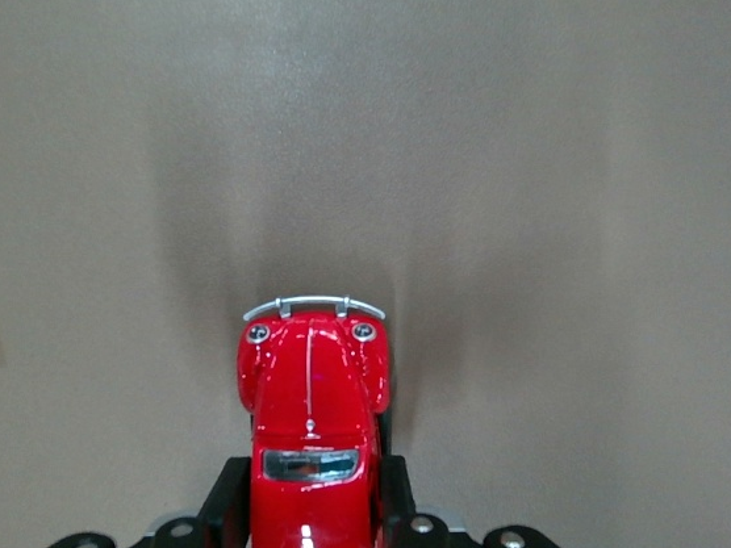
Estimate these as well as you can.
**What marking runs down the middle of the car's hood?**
A thin silvery strip runs down the middle of the hood.

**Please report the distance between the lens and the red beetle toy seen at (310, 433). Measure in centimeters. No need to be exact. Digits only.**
14

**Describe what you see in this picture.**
A shiny red toy car is held between the black jaws of a gripper at the bottom of the view. Beyond it is a plain grey surface with soft shadows and no other objects on it.

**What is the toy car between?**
The toy car is between the two black jaws of the gripper.

